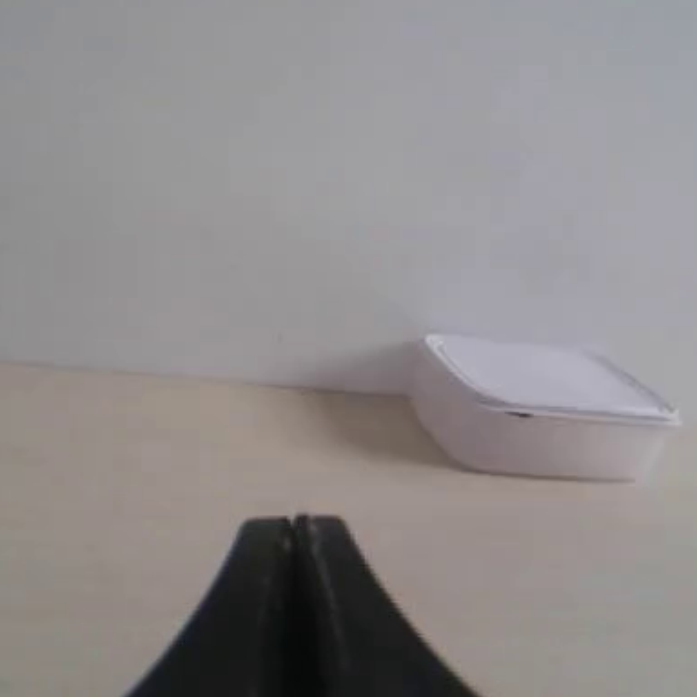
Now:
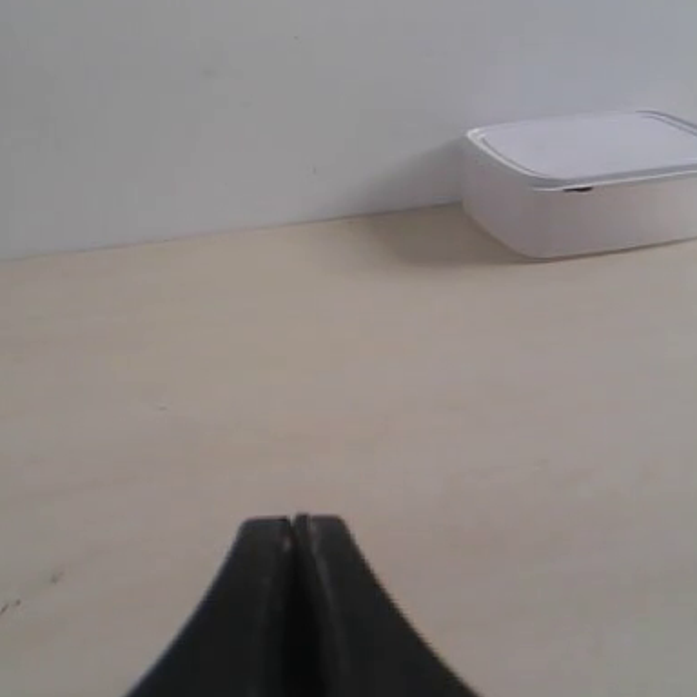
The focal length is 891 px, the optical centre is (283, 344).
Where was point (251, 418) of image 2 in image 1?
[176, 573]
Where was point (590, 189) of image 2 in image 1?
[530, 416]
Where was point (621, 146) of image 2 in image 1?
[563, 382]
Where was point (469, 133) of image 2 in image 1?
[427, 338]
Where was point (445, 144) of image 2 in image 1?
[403, 342]
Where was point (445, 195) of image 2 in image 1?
[396, 388]
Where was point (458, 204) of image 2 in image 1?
[406, 399]
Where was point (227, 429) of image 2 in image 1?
[150, 579]
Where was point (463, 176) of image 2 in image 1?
[416, 376]
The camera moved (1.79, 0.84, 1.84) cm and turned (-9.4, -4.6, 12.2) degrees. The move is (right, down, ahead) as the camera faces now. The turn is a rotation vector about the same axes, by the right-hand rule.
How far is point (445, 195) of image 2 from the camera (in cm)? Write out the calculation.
In image 1: (396, 388)
Lens distortion: small
Corrected for the turn = (396, 388) rotated by (9.4, 4.6, -12.2) degrees = (462, 209)
Shift in x = 462 - 445 = 17 px
Pixels from centre = 462 - 283 = 179 px
Depth = (focal length * move right - pixels from centre * move ahead) / shift = (891 * 1.79 - 179 * 1.84) / 17 = (1594.89 - 329.36) / 17 = 1265.53 / 17 = 74.4 cm
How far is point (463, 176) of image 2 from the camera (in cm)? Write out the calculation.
In image 1: (416, 376)
Lens distortion: small
Corrected for the turn = (416, 376) rotated by (9.4, 4.6, -12.2) degrees = (480, 192)
Shift in x = 480 - 463 = 17 px
Pixels from centre = 480 - 283 = 197 px
Depth = (focal length * move right - pixels from centre * move ahead) / shift = (891 * 1.79 - 197 * 1.84) / 17 = (1594.89 - 362.48) / 17 = 1232.41 / 17 = 72.5 cm
